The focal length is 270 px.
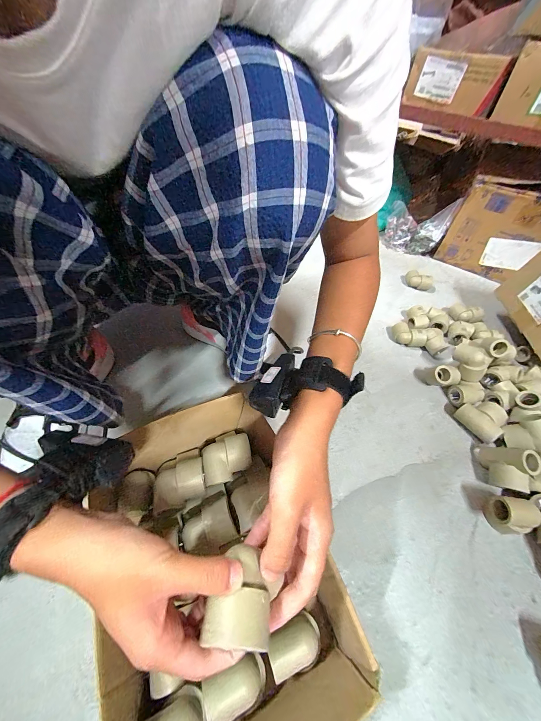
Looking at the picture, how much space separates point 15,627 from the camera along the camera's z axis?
0.292 metres

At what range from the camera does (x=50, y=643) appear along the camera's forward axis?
286mm

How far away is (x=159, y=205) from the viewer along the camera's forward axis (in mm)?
172

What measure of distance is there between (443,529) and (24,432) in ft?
1.899

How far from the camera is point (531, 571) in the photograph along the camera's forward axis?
34.9 cm

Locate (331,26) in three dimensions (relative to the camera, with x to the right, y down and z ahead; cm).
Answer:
(2.9, -16.0, 13.1)

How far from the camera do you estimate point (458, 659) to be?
0.295m

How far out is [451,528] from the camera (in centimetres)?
37.5

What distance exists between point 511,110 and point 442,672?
977mm

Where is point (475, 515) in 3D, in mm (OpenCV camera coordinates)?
(289, 219, 384)

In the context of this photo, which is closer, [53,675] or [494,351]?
[53,675]

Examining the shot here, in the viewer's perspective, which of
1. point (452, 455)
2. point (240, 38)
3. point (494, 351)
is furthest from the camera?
point (494, 351)

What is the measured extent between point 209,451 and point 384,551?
10.24 inches

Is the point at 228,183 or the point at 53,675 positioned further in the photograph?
the point at 53,675

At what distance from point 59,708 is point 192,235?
45.1 centimetres

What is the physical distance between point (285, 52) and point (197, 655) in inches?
14.05

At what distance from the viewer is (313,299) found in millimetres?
606

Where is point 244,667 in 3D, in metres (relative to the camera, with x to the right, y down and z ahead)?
(-0.023, 0.274, 0.243)

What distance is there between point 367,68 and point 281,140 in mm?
62

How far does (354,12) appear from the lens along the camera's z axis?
0.422 ft

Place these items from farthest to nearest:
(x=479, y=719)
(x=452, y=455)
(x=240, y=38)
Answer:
(x=452, y=455), (x=479, y=719), (x=240, y=38)

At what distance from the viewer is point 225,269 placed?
21.0 cm

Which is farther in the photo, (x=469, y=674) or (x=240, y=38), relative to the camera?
(x=469, y=674)
